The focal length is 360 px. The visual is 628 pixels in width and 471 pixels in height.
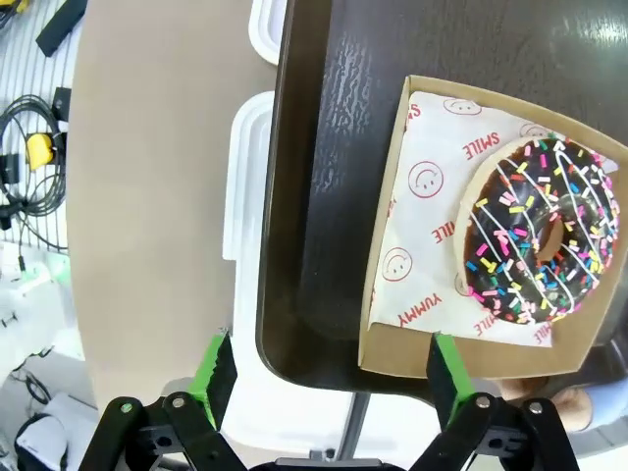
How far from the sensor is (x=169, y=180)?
382 millimetres

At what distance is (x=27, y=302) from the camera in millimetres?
485

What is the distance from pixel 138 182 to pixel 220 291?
6.52 inches

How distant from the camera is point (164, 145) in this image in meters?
0.37

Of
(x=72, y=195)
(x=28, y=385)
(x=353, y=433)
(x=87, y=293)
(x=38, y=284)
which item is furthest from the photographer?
(x=28, y=385)

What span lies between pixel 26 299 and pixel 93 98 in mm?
396

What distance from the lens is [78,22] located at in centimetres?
44.8

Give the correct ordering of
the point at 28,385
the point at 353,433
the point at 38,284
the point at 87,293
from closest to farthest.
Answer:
the point at 353,433 → the point at 87,293 → the point at 38,284 → the point at 28,385

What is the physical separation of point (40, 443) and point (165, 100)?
1.94 m

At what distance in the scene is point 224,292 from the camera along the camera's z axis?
417mm

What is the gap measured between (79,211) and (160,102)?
182 millimetres

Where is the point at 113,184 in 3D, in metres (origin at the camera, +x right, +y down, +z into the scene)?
(-0.248, -0.072, 0.385)

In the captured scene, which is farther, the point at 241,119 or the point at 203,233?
the point at 203,233

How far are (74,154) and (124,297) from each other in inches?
7.96

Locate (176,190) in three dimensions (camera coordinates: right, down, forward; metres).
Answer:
(-0.159, -0.061, 0.386)

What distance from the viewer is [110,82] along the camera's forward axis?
0.35 metres

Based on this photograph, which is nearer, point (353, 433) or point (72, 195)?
point (353, 433)

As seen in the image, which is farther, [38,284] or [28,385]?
[28,385]

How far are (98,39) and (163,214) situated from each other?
0.25 metres

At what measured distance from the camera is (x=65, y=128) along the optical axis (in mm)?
496

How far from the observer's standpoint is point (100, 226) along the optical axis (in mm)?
400

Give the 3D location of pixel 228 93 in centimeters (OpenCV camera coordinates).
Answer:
(-9.4, -16.2, 35.4)

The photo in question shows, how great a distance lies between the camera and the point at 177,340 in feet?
1.45
